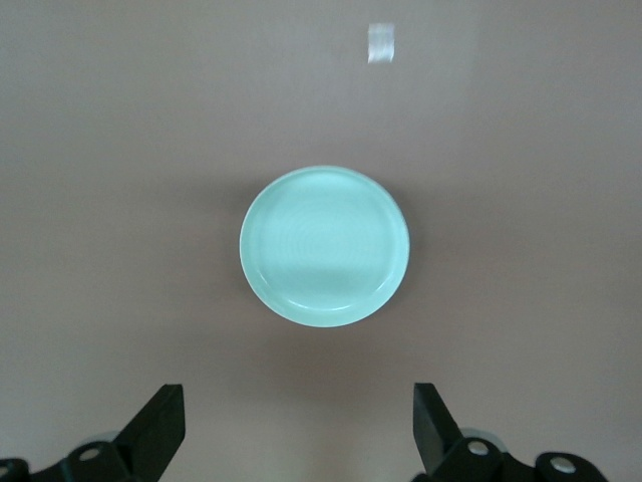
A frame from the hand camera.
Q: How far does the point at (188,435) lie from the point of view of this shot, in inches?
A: approximately 21.3 in
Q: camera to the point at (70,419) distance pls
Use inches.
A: approximately 21.1 in
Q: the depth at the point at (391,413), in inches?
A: approximately 20.4 in
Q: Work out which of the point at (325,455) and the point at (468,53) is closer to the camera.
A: the point at (468,53)
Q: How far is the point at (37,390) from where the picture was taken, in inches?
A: approximately 20.5 in
